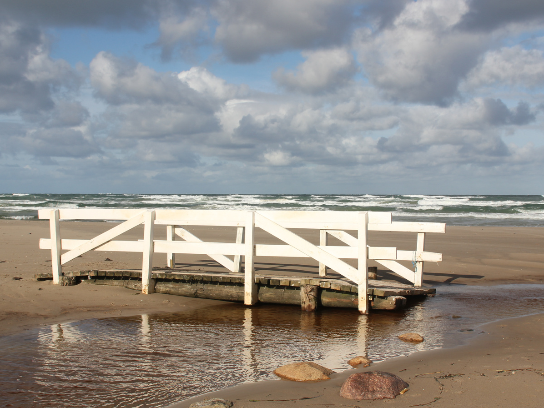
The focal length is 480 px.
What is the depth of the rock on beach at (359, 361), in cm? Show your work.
Endpoints: (347, 363), (372, 361)
Actual size ~ 25.5 cm
Size in pixels = sqrt((372 - 347)**2 + (363 - 361)**2) = 25 px
Distance from the camera = focal length * actual size / size in pixels = 480 * 25.5 / 25 = 489.6 cm
